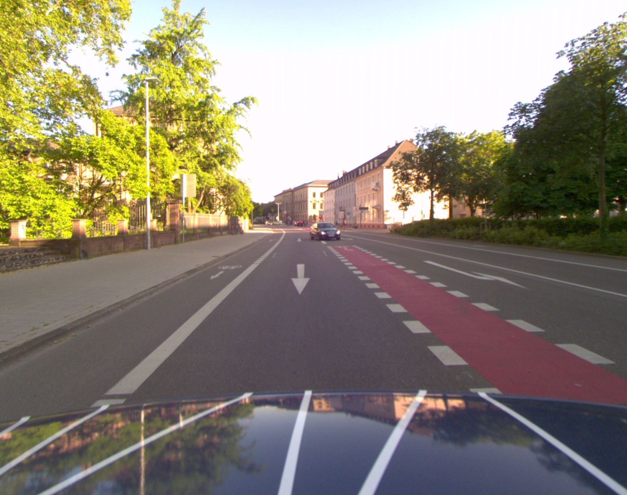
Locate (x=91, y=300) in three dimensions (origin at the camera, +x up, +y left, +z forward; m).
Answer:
(-1.07, 4.56, 6.98)

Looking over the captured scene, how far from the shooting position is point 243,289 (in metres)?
8.35

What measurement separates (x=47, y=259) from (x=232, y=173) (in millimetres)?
24382

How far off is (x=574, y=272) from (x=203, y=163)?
91.2ft

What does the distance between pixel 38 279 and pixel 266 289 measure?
621 cm

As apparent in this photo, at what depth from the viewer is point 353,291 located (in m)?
7.82

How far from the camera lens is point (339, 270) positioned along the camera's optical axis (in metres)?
10.9

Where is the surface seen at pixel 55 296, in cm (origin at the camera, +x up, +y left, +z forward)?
(-103, 551, 725)

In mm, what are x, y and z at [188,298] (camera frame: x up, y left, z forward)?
(-1097, 2741, 7451)

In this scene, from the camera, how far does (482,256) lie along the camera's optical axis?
14.9m

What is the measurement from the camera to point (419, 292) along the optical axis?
7.67m

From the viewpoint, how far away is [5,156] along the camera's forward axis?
3118 centimetres

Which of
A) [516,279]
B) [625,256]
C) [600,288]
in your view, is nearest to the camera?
[600,288]

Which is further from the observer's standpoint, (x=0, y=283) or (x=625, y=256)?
(x=625, y=256)

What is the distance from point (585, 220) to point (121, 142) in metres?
27.9

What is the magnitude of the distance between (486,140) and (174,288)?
42.7 meters

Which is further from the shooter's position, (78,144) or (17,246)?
(78,144)

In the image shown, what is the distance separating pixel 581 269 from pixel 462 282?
5159 mm

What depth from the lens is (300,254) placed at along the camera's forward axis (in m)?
16.3

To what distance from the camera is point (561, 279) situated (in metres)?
9.10

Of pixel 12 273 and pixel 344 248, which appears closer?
pixel 12 273

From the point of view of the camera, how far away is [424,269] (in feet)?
36.0

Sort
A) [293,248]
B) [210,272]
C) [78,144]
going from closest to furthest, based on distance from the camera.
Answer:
[210,272], [78,144], [293,248]
